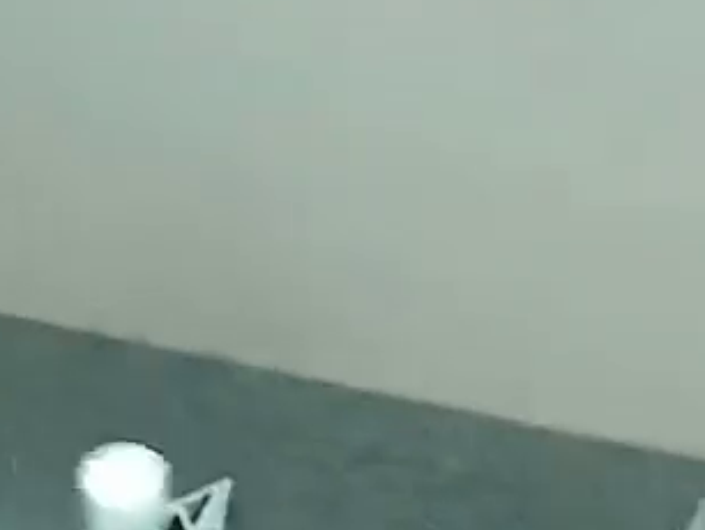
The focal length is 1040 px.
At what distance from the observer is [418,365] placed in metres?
0.450

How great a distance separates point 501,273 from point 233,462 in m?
0.133

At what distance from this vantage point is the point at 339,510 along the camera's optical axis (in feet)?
1.315

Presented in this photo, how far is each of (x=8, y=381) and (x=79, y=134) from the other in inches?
4.52

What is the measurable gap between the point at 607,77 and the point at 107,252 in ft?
0.751

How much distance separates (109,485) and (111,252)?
25.2 cm

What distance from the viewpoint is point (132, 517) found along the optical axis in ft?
0.733

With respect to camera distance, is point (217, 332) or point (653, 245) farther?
point (217, 332)

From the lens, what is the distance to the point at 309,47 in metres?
0.390

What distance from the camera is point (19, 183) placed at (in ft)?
1.497

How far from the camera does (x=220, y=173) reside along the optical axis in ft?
1.405

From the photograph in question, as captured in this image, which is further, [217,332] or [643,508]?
[217,332]

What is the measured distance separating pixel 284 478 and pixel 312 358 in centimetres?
6.7

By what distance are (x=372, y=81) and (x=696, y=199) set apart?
0.126 m

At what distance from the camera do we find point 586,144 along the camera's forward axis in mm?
381

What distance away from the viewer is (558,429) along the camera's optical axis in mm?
445

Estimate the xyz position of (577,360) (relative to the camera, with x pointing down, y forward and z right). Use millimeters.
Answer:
(40, 428, 93)

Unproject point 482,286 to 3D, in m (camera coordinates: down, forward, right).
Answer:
(0.009, 0.422, 0.053)

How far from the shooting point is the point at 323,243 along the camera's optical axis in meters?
0.431

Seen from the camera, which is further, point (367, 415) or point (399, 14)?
point (367, 415)

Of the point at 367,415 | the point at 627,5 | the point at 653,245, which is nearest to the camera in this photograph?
the point at 627,5

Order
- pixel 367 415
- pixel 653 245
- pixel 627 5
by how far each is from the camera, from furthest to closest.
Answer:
pixel 367 415
pixel 653 245
pixel 627 5

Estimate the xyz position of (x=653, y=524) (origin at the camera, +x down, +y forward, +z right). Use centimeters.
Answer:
(10.1, 40.1, 11.7)
